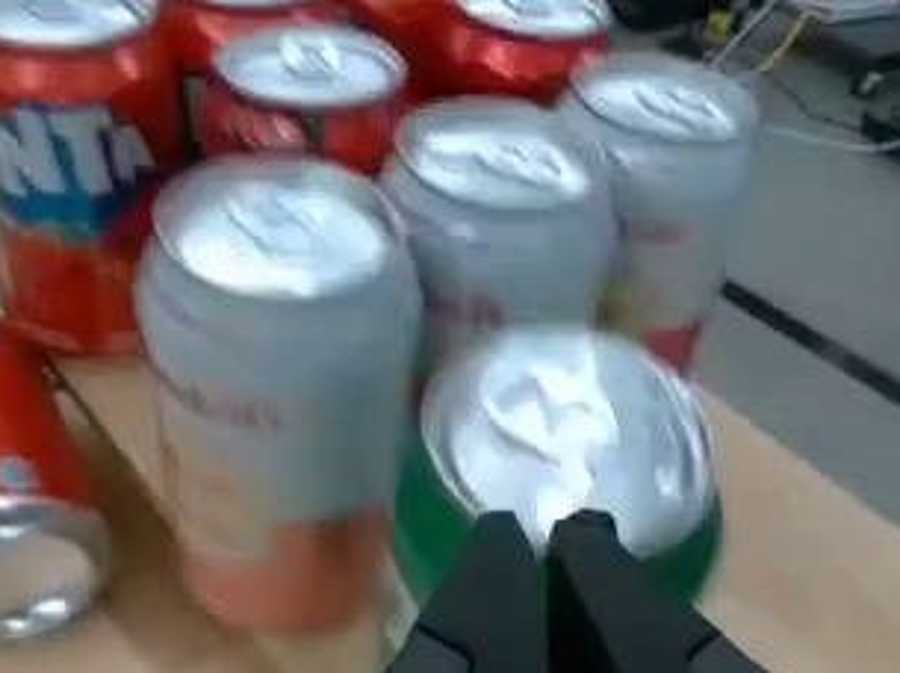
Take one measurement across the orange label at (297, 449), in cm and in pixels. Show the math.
Real size: about 13.4 cm
Edges: (260, 155), (320, 632)
Apparent size = sqrt((320 - 260)^2 + (632 - 155)^2) = 481 px
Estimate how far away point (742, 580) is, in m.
0.33
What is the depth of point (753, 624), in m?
0.31
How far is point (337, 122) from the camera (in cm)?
27.1
